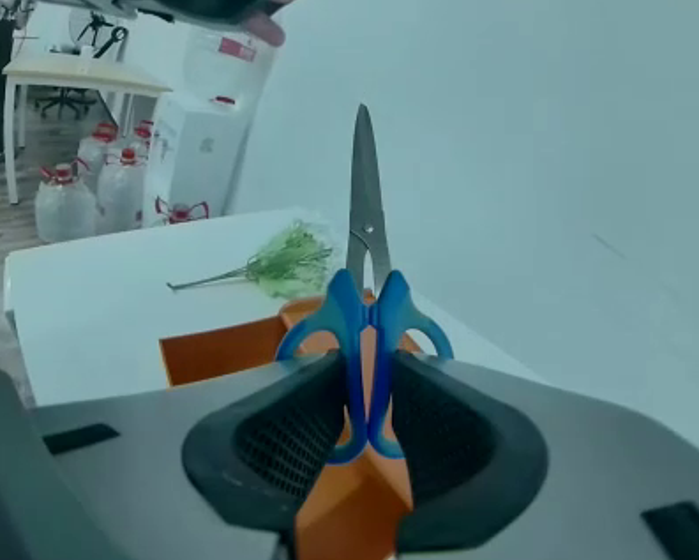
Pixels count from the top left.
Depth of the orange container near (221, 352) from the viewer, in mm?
262

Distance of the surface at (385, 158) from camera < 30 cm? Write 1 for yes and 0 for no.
0

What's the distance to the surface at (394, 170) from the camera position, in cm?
69.6

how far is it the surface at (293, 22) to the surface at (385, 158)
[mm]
662

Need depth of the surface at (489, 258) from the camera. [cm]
64.5

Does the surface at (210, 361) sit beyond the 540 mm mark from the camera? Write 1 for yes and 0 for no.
0

